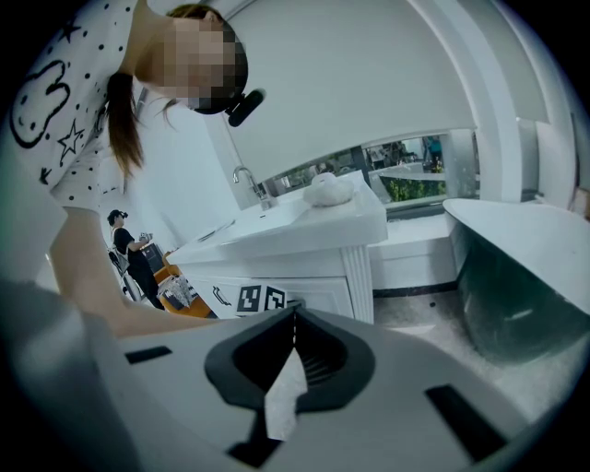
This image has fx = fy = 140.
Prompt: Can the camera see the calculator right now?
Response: No

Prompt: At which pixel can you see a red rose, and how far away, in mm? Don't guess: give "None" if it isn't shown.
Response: None

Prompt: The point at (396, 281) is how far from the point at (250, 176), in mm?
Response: 1048 mm

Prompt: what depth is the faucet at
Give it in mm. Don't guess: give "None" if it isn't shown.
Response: 718 mm

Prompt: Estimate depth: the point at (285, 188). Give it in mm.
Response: 1425 mm

